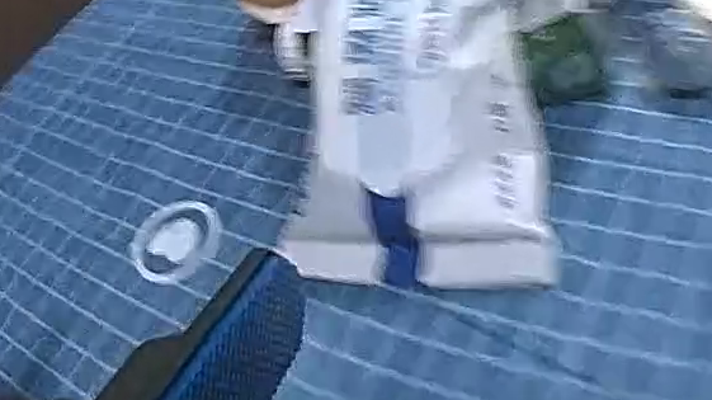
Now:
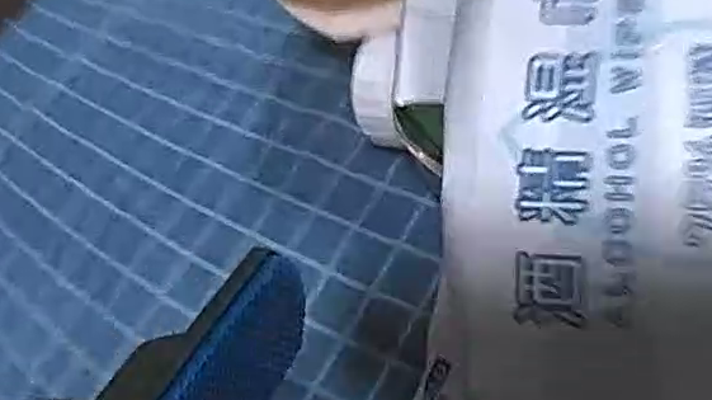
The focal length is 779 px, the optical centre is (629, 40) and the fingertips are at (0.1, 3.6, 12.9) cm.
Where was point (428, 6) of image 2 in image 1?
out of view
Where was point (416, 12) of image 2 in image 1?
out of view
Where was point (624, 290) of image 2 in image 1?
[392, 92]
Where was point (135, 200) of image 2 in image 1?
[144, 129]
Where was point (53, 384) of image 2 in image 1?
[86, 233]
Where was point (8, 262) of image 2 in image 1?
[53, 178]
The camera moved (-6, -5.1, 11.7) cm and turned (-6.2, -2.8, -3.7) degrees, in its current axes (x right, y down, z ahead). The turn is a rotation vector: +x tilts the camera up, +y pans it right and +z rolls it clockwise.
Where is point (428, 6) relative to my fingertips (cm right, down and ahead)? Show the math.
In image 1: out of view, so can't triangulate
Depth by eye: about 15.9 cm
Right of the camera = (x - centre x) * depth / focal length = (428 - 629) * 15.9 / 779 = -4.1 cm
Down from the camera = (y - centre y) * depth / focal length = (6 - 40) * 15.9 / 779 = -0.7 cm
From the fingertips = (right, down, depth) - fingertips = (-4.1, -0.7, 15.9) - (0.1, 3.6, 12.9) = (-4.2, -4.3, 3.0) cm
Between the fingers? no
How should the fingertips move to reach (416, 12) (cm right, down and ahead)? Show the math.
In image 1: out of view, so can't triangulate
Depth by eye: about 15.9 cm
Right of the camera: about -4.5 cm
Down from the camera: about -0.6 cm
From the fingertips = (right, down, depth) - fingertips = (-4.5, -0.6, 15.9) - (0.1, 3.6, 12.9) = (-4.6, -4.2, 3.0) cm
Between the fingers? no
